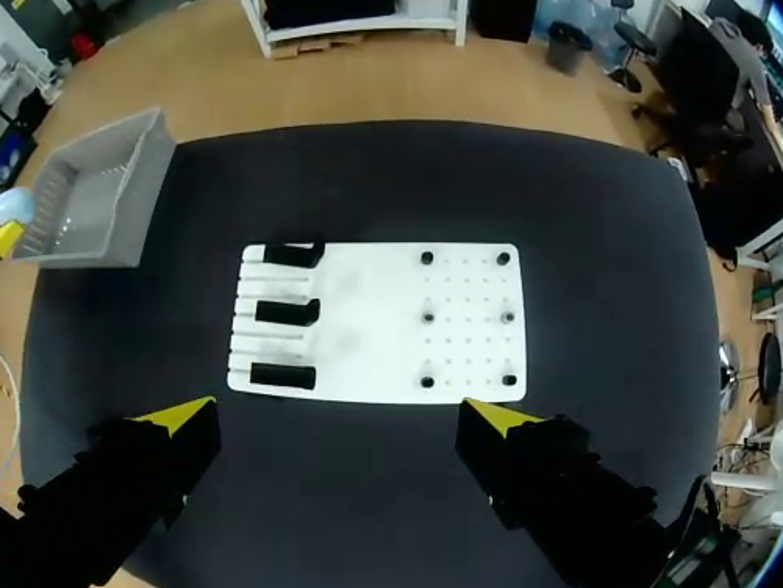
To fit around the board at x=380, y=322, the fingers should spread 158 millimetres.
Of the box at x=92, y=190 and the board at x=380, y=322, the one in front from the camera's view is the board.
